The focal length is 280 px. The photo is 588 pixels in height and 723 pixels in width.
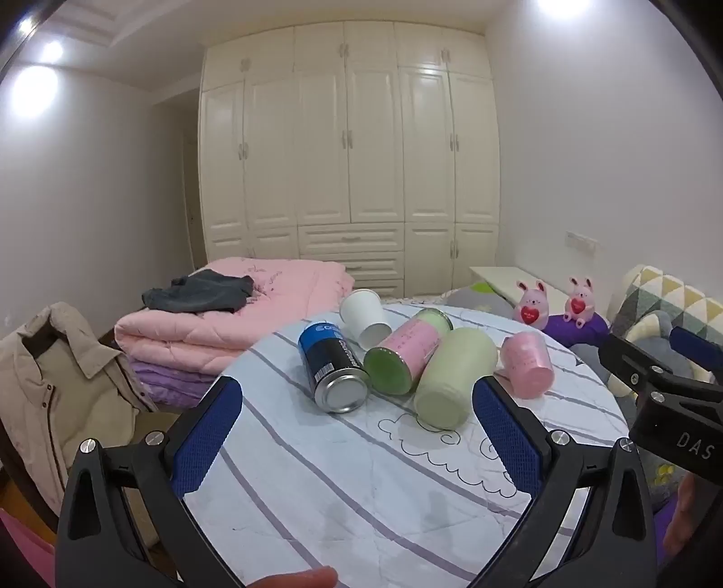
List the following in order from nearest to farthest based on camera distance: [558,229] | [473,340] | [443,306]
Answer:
[473,340] → [443,306] → [558,229]

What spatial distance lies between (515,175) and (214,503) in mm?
2197

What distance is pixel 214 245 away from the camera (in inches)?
80.31

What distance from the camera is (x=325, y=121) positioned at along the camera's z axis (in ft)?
5.66

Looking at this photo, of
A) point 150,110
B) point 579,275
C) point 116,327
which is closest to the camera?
point 116,327

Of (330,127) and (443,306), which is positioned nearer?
(443,306)

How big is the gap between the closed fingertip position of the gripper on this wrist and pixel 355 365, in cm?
16.3

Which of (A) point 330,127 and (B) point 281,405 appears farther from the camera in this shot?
(A) point 330,127

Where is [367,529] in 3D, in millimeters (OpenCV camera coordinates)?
(9, 176, 157)

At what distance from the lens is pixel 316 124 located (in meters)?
1.73

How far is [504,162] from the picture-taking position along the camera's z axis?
1733 mm

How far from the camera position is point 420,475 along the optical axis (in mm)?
206

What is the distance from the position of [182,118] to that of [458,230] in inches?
143.59

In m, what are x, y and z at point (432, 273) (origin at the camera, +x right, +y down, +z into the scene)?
(0.600, -0.184, 2.120)

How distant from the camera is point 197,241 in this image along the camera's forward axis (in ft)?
10.87

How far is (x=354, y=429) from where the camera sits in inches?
10.57

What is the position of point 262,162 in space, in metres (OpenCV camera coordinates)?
(-0.693, -1.003, 1.824)

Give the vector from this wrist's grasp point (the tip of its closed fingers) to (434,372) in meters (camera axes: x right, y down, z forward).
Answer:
(0.079, 0.040, 0.133)

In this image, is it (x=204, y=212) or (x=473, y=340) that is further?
(x=204, y=212)

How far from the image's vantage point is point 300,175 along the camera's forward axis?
1.87 metres

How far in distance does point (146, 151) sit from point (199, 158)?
1.18 metres

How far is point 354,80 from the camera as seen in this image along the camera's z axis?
5.250 ft

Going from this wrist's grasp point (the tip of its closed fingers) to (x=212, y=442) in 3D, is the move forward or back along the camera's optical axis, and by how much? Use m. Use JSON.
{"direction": "back", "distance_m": 0.052}

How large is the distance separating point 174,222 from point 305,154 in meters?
2.22

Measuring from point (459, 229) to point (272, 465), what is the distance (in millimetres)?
2099

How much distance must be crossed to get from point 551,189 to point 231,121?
2.28 m

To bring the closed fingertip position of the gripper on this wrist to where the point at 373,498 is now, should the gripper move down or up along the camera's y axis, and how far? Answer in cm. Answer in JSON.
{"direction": "down", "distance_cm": 13.1}
